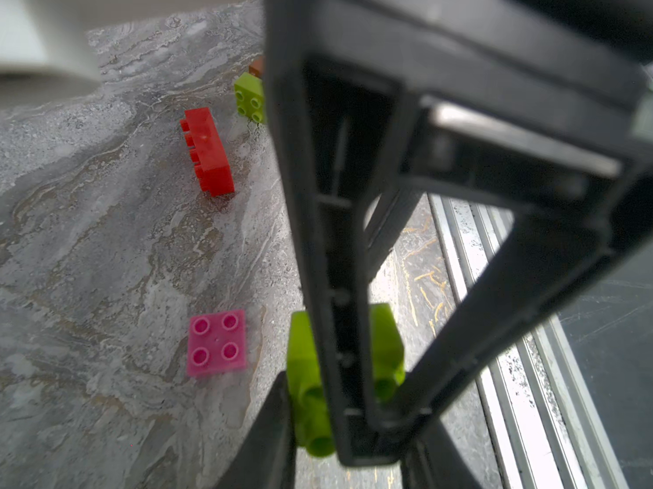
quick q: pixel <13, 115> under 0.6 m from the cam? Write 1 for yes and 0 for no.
1
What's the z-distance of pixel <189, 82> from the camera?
Around 29.6 cm.
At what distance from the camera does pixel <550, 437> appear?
I'd say 20.3 cm.
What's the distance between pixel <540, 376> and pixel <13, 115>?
Just about 46.0 cm.
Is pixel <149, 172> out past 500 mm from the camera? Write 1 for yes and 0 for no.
0
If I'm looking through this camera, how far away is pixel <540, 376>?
I'd estimate 21.9 cm.
